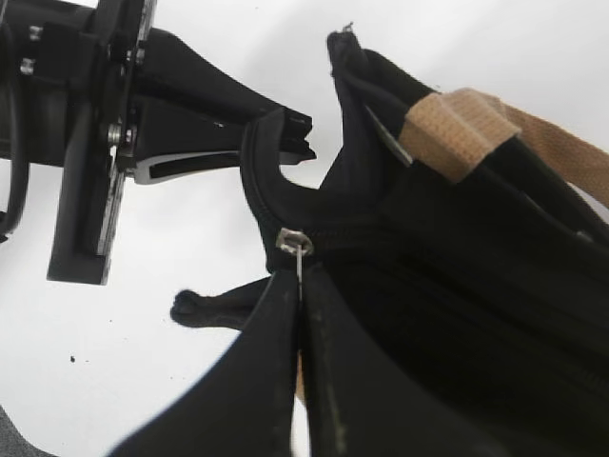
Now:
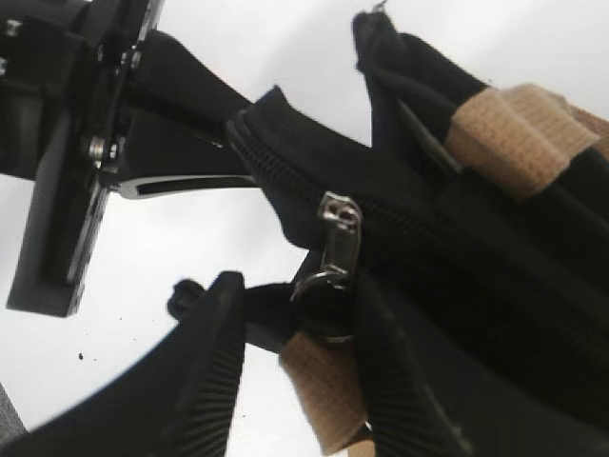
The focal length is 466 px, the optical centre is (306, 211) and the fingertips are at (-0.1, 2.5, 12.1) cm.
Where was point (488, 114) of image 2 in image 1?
[432, 113]
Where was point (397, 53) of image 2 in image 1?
[362, 64]
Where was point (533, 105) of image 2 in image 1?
[468, 105]
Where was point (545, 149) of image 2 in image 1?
[475, 138]
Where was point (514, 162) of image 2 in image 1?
[452, 149]
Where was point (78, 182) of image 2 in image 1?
[99, 166]
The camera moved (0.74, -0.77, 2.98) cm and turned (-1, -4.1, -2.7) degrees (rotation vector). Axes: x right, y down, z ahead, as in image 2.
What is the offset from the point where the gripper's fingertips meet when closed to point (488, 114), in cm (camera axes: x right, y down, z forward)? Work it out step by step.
Same point in image 1: (432, 113)
Lens distortion: small
Without the rotation = (432, 113) rotated by (1, 4.1, 2.7) degrees = (474, 109)
Shift in x = 474 - 488 = -14 px
Pixels from centre = 474 - 306 = 168 px
Depth = (focal length * move right - pixels from centre * move ahead) / shift = (466 * 0.74 - 168 * 2.98) / (-14) = (344.84 - 500.64) / (-14) = -155.8 / (-14) = 11.1 cm
Right of the camera = (x - centre x) * depth / focal length = (488 - 306) * 11.1 / 466 = 4.3 cm
Down from the camera = (y - centre y) * depth / focal length = (114 - 211) * 11.1 / 466 = -2.3 cm
From the fingertips = (right, down, depth) - fingertips = (4.3, -2.3, 11.1) - (-0.1, 2.5, 12.1) = (4.4, -4.8, -1.0) cm
Would the fingertips close on that exact spot? no
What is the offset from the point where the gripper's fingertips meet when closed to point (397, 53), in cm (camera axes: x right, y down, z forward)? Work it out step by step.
Same point in image 1: (362, 64)
Lens distortion: small
Without the rotation = (362, 64) rotated by (1, 4.1, 2.7) degrees = (404, 57)
Shift in x = 404 - 397 = 7 px, too small to triangulate
Depth by eye: about 12.8 cm
Right of the camera = (x - centre x) * depth / focal length = (397 - 306) * 12.8 / 466 = 2.5 cm
Down from the camera = (y - centre y) * depth / focal length = (53 - 211) * 12.8 / 466 = -4.3 cm
From the fingertips = (right, down, depth) - fingertips = (2.5, -4.3, 12.8) - (-0.1, 2.5, 12.1) = (2.6, -6.8, 0.7) cm
Would the fingertips close on that exact spot? no
